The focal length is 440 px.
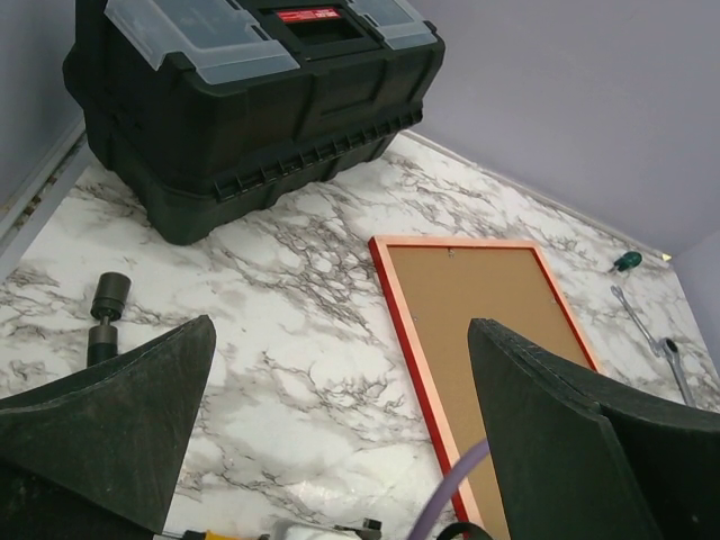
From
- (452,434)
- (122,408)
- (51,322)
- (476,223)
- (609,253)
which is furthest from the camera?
(609,253)

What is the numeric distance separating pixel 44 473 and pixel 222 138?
1.137ft

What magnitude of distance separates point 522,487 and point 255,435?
358mm

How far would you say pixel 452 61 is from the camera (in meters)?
0.709

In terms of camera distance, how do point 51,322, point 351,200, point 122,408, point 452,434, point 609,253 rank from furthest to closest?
point 609,253 → point 351,200 → point 452,434 → point 51,322 → point 122,408

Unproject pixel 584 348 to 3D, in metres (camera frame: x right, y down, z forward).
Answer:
(0.346, 0.114, 0.684)

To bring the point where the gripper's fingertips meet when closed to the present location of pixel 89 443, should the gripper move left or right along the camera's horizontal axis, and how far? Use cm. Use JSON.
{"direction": "left", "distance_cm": 4.6}

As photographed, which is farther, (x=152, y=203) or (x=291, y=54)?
(x=152, y=203)

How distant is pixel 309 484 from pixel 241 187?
0.963ft

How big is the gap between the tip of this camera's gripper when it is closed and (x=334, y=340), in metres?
0.372

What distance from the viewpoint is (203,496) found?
14.87 inches

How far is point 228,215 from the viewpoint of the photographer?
1.669 ft

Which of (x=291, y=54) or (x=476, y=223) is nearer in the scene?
(x=291, y=54)

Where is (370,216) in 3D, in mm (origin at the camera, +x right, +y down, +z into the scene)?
(11, -87, 650)

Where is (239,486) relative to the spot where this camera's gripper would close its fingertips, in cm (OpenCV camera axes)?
(-10.5, 17.1, 24.5)

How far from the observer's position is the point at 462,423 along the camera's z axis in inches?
20.50

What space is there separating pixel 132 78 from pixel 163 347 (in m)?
0.339

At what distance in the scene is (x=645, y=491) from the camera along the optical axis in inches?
2.44

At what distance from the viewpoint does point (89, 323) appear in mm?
409

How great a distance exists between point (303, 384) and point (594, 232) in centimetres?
74.3

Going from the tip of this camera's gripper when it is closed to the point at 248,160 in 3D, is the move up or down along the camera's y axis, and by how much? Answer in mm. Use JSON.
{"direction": "up", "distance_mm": 131}

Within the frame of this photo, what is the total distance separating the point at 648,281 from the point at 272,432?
0.853m

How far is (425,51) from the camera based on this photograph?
0.548 metres

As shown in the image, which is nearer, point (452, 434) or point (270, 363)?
point (270, 363)

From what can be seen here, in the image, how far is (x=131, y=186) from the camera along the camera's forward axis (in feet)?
1.582

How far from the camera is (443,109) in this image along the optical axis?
2.567ft

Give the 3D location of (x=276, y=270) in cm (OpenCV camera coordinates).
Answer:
(-10.4, -0.6, 53.0)
